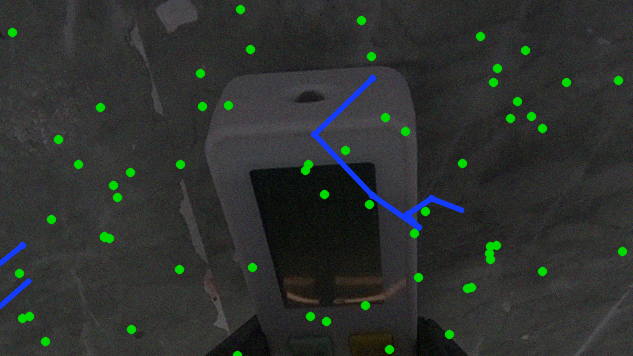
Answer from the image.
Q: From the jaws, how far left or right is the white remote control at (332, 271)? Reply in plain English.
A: Roughly 0.2cm to the left.
